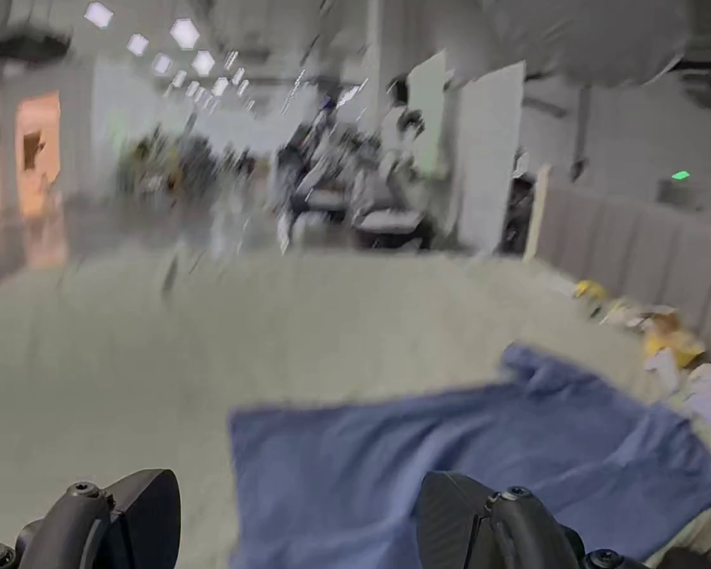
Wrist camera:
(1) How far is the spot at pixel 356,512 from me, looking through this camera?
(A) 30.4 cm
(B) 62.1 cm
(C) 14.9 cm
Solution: A
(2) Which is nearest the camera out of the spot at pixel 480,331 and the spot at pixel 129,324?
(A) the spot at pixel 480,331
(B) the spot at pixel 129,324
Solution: B
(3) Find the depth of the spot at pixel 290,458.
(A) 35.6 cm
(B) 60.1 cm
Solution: A
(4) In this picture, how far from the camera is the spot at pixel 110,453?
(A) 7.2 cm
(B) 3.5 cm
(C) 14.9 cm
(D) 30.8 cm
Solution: D
